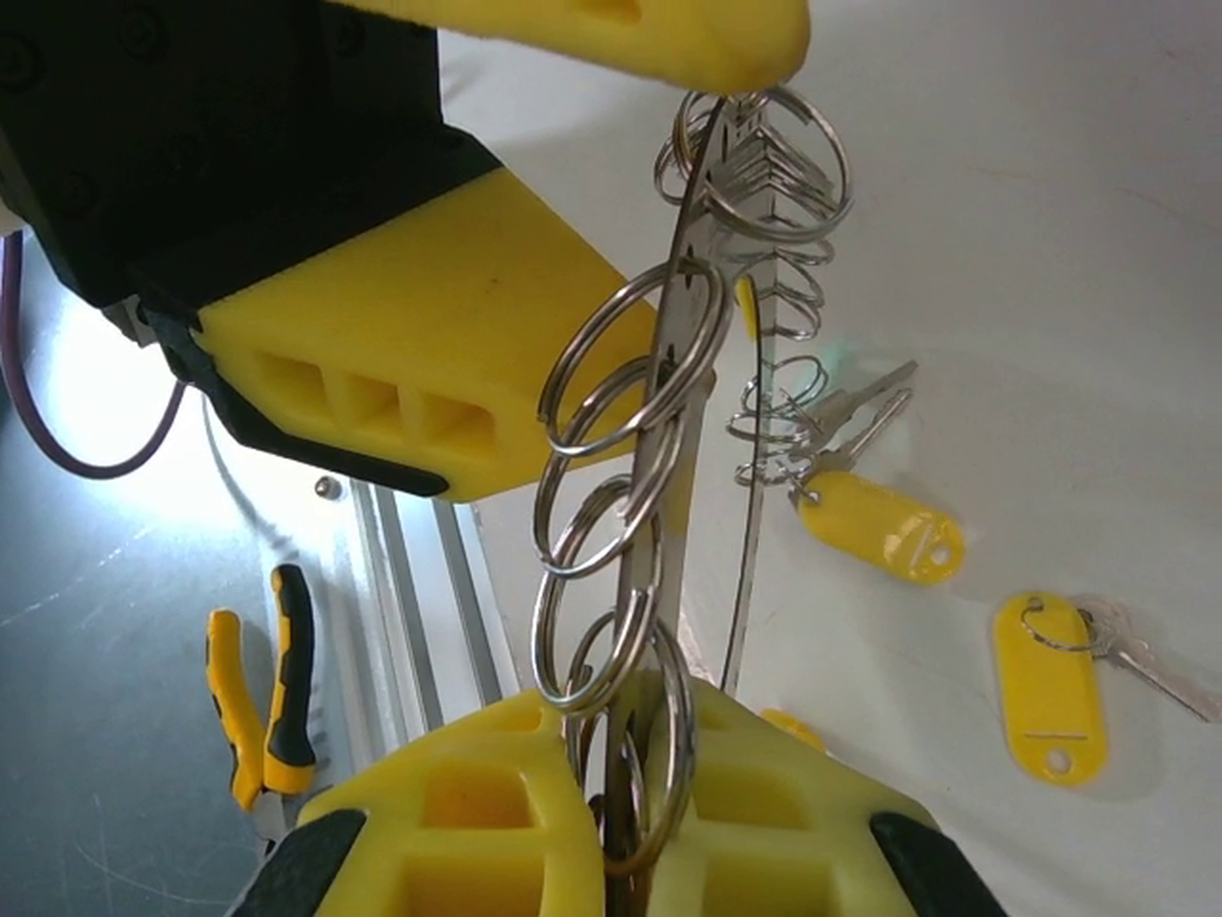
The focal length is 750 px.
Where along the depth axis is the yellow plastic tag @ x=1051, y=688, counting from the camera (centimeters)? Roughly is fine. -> 20
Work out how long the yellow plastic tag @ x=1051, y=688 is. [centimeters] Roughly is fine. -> 5
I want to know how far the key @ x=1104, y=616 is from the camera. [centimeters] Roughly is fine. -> 20
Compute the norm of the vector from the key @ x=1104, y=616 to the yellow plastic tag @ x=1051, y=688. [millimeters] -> 24
